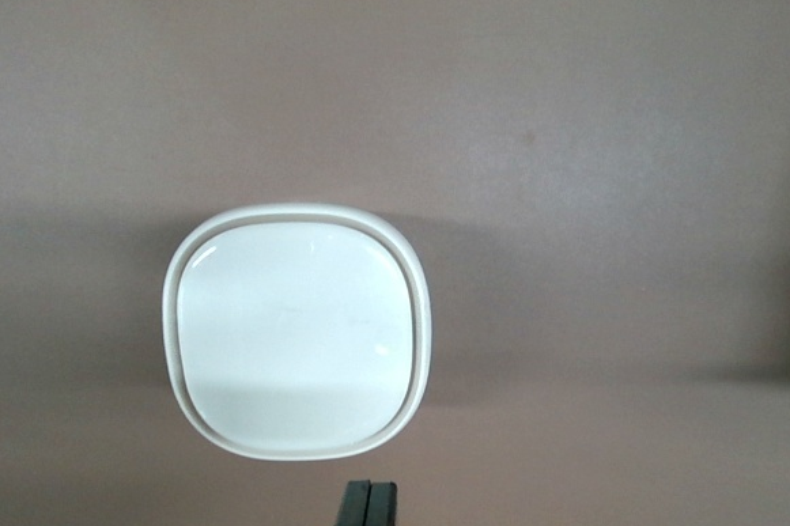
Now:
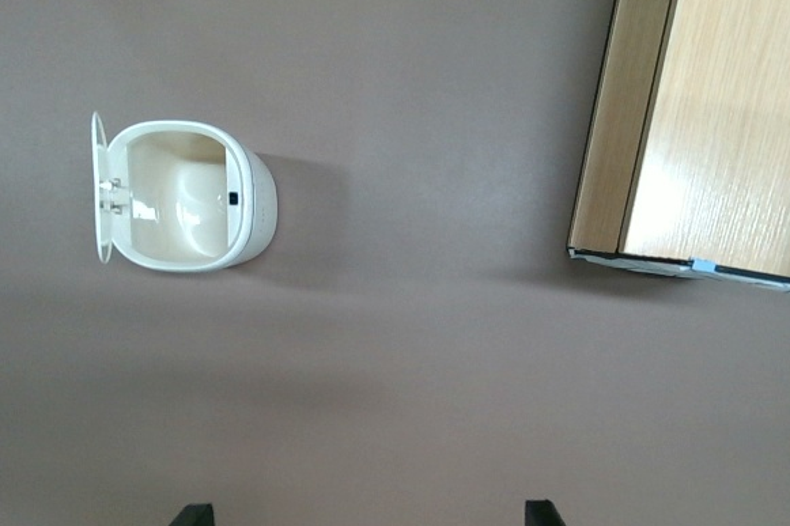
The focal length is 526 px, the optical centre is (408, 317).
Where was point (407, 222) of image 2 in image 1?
[593, 305]
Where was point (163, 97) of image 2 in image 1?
[224, 122]
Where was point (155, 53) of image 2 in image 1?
[209, 52]
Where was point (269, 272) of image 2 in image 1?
hidden
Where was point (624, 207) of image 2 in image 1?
out of view
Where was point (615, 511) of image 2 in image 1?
out of view
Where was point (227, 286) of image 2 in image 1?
hidden
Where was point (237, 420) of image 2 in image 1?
out of view
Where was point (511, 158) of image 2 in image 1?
[752, 209]
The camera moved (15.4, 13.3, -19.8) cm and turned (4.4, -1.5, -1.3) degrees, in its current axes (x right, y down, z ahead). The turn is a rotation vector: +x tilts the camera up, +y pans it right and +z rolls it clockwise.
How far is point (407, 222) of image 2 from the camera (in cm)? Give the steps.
Match in image 1: (593, 305)
Lens distortion: small
Corrected for the turn = (593, 305) rotated by (-4.4, 1.5, 1.3) degrees = (609, 350)
Parallax in x = 609 - 407 = 202 px
Pixels from centre = 609 - 408 = 201 px
Depth = (focal length * move right - pixels from centre * move ahead) / parallax = (526 * 15.4 - 201 * (-19.8)) / 202 = (8100.4 - (-3979.8)) / 202 = 12080.2 / 202 = 59.8 cm
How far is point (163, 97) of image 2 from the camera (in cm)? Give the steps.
Match in image 1: (224, 122)
Lens distortion: small
Corrected for the turn = (224, 122) rotated by (-4.4, 1.5, 1.3) degrees = (248, 164)
Parallax in x = 248 - 163 = 85 px
Pixels from centre = 248 - 408 = -160 px
Depth = (focal length * move right - pixels from centre * move ahead) / parallax = (526 * 15.4 - (-160) * (-19.8)) / 85 = (8100.4 - 3168) / 85 = 4932.4 / 85 = 58.0 cm
